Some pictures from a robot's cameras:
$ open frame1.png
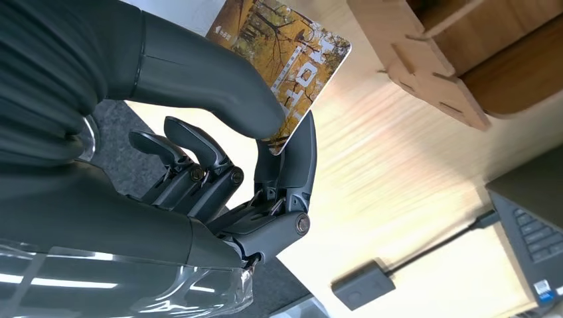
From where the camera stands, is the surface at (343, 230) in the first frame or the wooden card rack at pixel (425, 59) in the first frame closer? wooden card rack at pixel (425, 59) in the first frame
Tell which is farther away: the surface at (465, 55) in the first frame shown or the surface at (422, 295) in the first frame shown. surface at (422, 295) in the first frame shown
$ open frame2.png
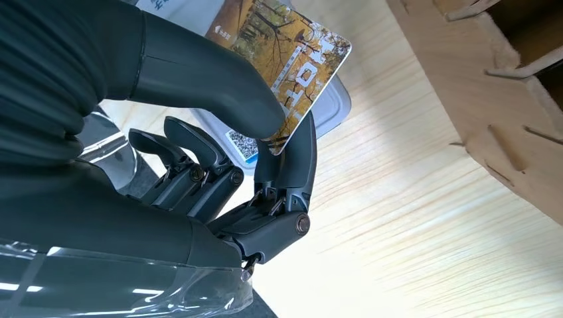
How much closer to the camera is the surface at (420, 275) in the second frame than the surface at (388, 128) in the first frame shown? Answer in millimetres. 40
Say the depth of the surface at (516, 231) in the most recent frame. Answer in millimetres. 215
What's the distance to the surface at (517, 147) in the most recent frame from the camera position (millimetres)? 119
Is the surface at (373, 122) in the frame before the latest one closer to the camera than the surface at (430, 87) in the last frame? No
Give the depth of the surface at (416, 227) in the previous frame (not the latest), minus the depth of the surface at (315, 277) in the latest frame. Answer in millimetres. 79
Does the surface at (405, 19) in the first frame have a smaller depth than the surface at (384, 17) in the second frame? Yes
